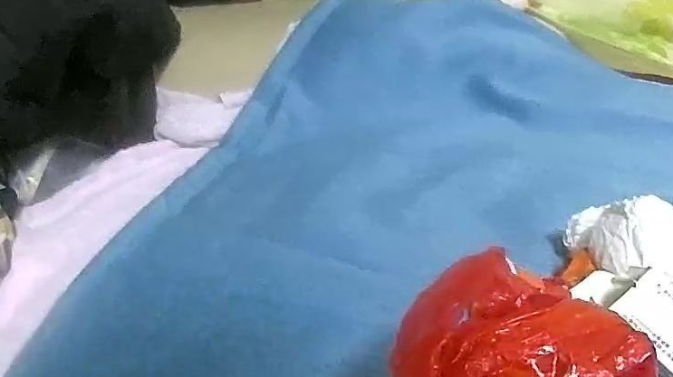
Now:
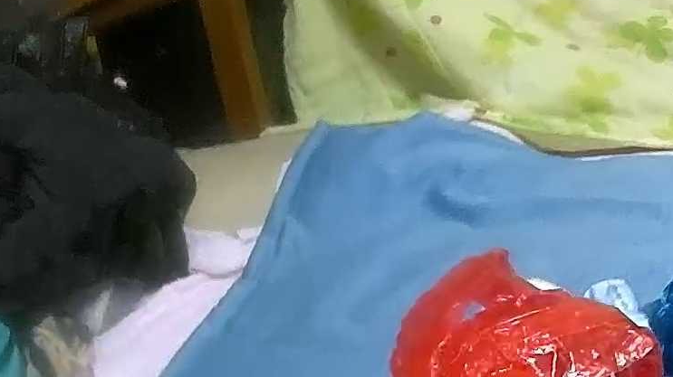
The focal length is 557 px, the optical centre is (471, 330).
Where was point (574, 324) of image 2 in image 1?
moved
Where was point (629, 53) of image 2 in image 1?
out of view
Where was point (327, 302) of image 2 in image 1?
[332, 188]
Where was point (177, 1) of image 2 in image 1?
out of view
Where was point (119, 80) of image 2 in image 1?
out of view
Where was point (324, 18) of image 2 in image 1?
out of view
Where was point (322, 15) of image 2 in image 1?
out of view
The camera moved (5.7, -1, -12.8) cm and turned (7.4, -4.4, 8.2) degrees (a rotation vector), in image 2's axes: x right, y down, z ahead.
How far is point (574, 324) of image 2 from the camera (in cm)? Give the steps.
Same point in image 1: it moved, so can't triangulate
Depth by eye ≈ 12.0 cm
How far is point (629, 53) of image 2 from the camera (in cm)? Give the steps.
Same point in image 1: out of view, so can't triangulate
Depth by eye ≈ 84.4 cm
